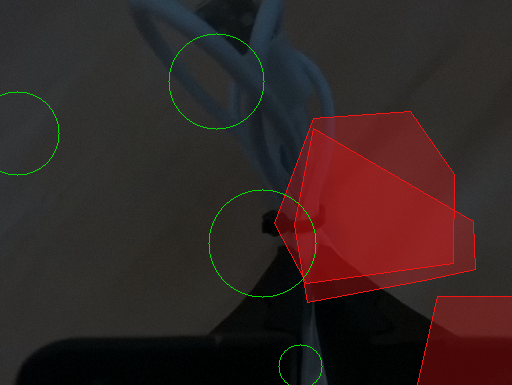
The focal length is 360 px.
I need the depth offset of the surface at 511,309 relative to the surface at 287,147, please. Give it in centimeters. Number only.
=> 13.6
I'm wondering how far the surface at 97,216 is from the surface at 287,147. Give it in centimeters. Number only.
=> 10.1
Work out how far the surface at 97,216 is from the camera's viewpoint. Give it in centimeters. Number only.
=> 15.7
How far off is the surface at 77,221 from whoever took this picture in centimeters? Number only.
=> 15.5
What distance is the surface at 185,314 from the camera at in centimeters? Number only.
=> 17.2
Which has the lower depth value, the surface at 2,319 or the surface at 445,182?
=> surface at 2,319
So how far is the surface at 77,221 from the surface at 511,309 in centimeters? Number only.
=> 27.1
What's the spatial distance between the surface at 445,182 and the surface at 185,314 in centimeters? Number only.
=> 16.4
